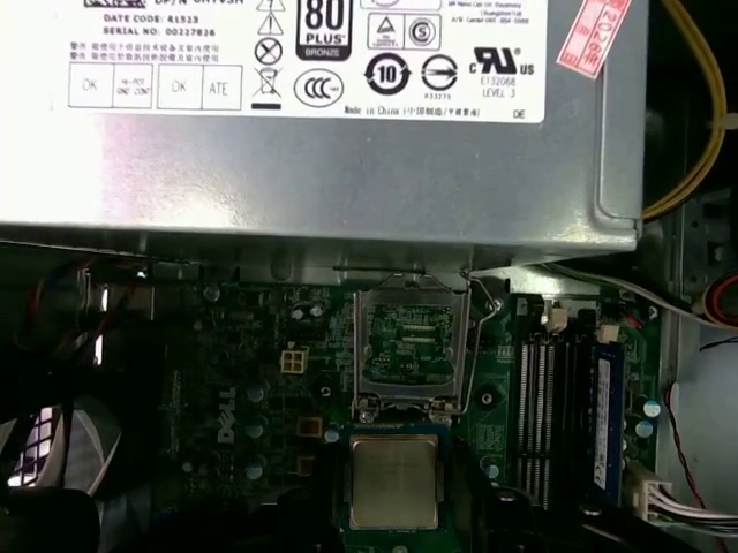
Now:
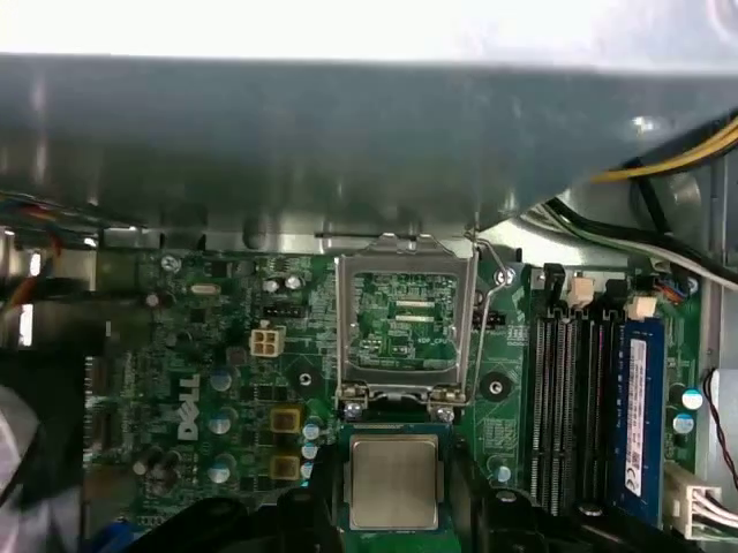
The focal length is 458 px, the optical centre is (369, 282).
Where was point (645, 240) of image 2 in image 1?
[614, 274]
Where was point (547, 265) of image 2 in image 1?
[529, 297]
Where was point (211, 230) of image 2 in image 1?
[243, 263]
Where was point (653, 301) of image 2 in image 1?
[616, 328]
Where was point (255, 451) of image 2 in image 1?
[283, 452]
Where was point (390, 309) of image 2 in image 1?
[397, 332]
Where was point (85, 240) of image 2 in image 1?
[138, 273]
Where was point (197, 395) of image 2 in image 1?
[234, 405]
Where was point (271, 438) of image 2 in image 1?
[297, 441]
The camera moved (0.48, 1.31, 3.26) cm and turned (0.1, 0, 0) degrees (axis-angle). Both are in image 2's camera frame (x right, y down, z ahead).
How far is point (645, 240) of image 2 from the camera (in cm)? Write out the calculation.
Same point in image 1: (614, 274)
Lens distortion: small
Corrected for the turn = (614, 274) rotated by (-0.1, 0, 0) degrees = (614, 275)
Parallax in y = 275 − 240 = 35 px
Pixels from centre = 275 − 282 = -7 px
Depth = (focal length × move down − pixels from centre × move ahead) ÷ parallax = (458 × 1.31 − (-7) × 3.26) ÷ 35 = (599.98 − (-22.82)) ÷ 35 = 622.8 ÷ 35 = 17.8 cm
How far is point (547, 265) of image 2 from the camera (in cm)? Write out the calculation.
Same point in image 1: (529, 297)
Lens distortion: small
Corrected for the turn = (529, 297) rotated by (-0.1, 0, 0) degrees = (529, 298)
Parallax in y = 298 − 265 = 33 px
Pixels from centre = 298 − 282 = 16 px
Depth = (focal length × move down − pixels from centre × move ahead) ÷ parallax = (458 × 1.31 − 16 × 3.26) ÷ 33 = (599.98 − 52.16) ÷ 33 = 547.82 ÷ 33 = 16.6 cm
